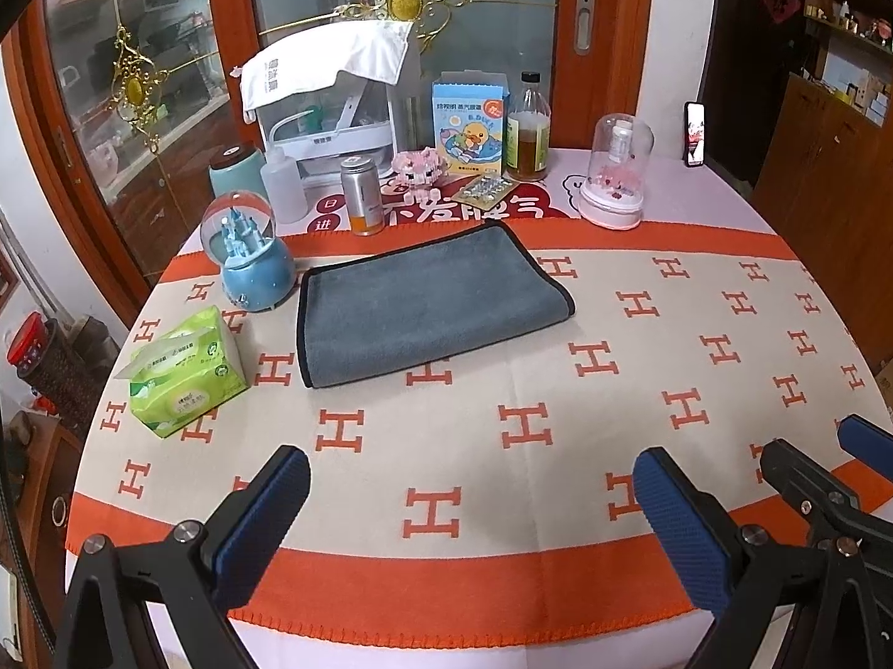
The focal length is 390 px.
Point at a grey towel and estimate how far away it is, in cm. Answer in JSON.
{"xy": [426, 302], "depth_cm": 43.9}
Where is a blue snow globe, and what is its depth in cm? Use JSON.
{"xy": [250, 261], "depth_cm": 40.3}
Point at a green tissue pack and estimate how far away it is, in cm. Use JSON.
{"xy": [188, 374], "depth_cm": 31.8}
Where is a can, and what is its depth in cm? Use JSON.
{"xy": [362, 195], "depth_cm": 49.8}
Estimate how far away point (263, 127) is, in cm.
54.2
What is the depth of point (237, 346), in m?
0.416
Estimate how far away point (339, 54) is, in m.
0.455
